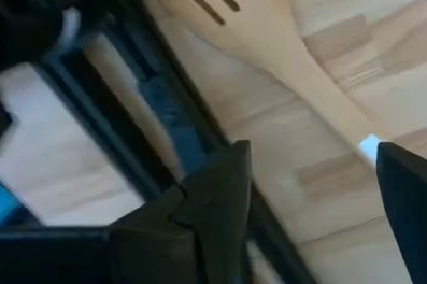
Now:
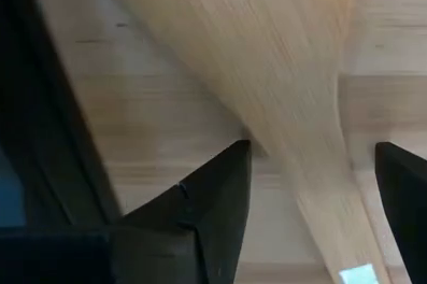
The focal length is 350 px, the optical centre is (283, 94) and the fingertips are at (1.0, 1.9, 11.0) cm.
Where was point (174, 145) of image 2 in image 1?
[251, 100]
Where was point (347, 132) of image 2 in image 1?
[323, 63]
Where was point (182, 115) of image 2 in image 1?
[249, 83]
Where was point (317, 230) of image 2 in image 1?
[335, 120]
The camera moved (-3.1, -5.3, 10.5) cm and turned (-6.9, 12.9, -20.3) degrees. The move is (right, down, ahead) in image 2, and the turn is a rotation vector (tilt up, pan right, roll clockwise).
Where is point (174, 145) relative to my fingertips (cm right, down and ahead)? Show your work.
Same point in image 1: (251, 100)
Lens distortion: small
Without the rotation = (251, 100) rotated by (6.9, -12.9, 20.3) degrees = (177, 31)
Disparity in y = 31 − 145 = -114 px
Pixels from centre = 31 − 94 = -63 px
Depth = (focal length × move down − pixels from centre × move ahead) ÷ disparity = (350 × (-5.3) − (-63) × 10.5) ÷ (-114) = (-1855 − (-661.5)) ÷ (-114) = -1193.5 ÷ (-114) = 10.5 cm
Right of the camera = (x − centre x) × depth ÷ focal length = (174 − 283) × 10.5 ÷ 350 = -3.3 cm
Down from the camera = (y − centre y) × depth ÷ focal length = (145 − 94) × 10.5 ÷ 350 = 1.5 cm
From the fingertips = (right, down, depth) − fingertips = (-3.3, 1.5, 10.5) − (1.0, 1.9, 11.0) = (-4.3, -0.4, -0.5) cm
Between the fingers? maybe
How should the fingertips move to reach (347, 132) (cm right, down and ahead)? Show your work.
Same point in image 1: (323, 63)
Lens distortion: small
Without the rotation = (323, 63) rotated by (6.9, -12.9, 20.3) degrees = (261, 23)
Disparity in y = 23 − 132 = -109 px
Pixels from centre = 23 − 94 = -71 px
Depth = (focal length × move down − pixels from centre × move ahead) ÷ disparity = (350 × (-5.3) − (-71) × 10.5) ÷ (-109) = (-1855 − (-745.5)) ÷ (-109) = -1109.5 ÷ (-109) = 10.2 cm
Right of the camera = (x − centre x) × depth ÷ focal length = (347 − 283) × 10.2 ÷ 350 = 1.9 cm
Down from the camera = (y − centre y) × depth ÷ focal length = (132 − 94) × 10.2 ÷ 350 = 1.1 cm
From the fingertips = (right, down, depth) − fingertips = (1.9, 1.1, 10.2) − (1.0, 1.9, 11.0) = (0.9, -0.8, -0.8) cm
Between the fingers? yes
